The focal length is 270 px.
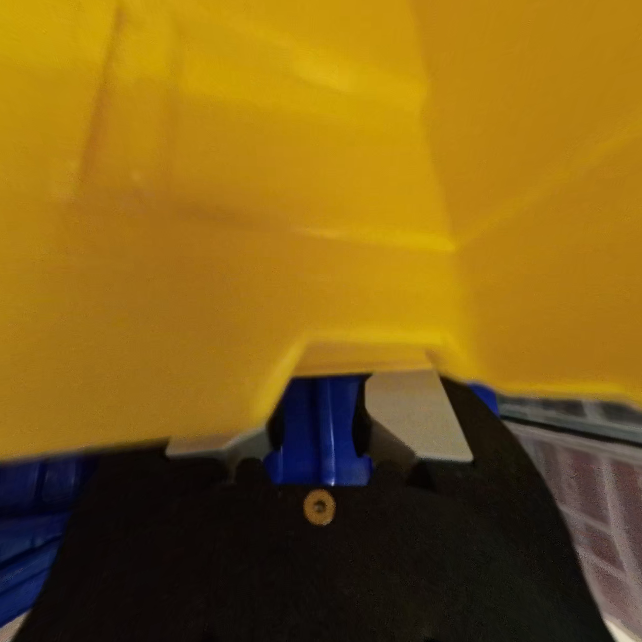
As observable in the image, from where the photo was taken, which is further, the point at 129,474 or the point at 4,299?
the point at 129,474

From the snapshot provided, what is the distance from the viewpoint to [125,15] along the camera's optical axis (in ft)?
0.125

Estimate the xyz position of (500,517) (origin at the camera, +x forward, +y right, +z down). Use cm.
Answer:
(5.2, 3.5, 3.8)

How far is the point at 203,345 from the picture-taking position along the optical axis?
33 mm

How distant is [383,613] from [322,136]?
0.243 ft

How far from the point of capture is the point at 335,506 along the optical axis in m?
0.051

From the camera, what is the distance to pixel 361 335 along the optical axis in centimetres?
4.0

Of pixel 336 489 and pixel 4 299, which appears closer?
pixel 4 299

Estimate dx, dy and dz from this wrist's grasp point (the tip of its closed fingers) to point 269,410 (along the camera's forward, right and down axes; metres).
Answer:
(-0.114, -0.007, 0.027)

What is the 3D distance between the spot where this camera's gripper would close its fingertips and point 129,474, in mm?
114

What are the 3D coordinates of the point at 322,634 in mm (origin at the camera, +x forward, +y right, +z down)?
(37, 0, 43)

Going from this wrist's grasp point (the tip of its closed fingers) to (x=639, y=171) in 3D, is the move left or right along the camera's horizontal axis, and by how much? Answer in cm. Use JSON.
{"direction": "right", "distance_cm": 3.3}

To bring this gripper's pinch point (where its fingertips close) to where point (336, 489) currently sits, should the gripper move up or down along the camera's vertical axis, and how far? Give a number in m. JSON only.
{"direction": "down", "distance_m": 0.047}

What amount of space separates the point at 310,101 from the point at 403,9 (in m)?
0.030

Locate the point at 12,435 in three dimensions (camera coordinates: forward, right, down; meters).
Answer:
(0.026, -0.030, 0.011)

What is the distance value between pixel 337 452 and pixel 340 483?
1.7cm

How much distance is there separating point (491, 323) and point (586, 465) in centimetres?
39.0

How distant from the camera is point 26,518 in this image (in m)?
0.174

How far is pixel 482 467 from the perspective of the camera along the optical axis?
60 millimetres

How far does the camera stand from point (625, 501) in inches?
10.35

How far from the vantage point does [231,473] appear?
0.067 meters

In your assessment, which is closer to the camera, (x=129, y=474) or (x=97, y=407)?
(x=97, y=407)

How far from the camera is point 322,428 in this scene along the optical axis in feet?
0.542

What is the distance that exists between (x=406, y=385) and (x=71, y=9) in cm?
9.5
